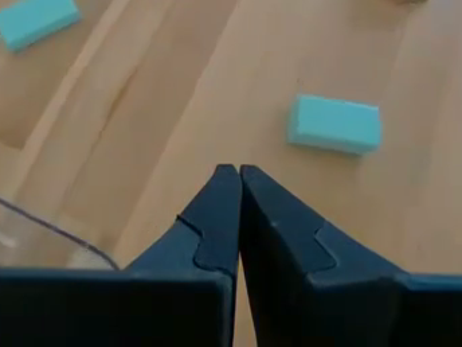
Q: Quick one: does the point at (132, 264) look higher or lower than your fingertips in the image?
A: Lower
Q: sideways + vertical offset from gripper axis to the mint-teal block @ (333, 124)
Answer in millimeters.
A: Right: 87 mm / down: 61 mm
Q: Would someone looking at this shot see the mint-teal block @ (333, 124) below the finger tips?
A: No
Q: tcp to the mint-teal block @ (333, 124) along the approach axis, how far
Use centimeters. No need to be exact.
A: 19 cm
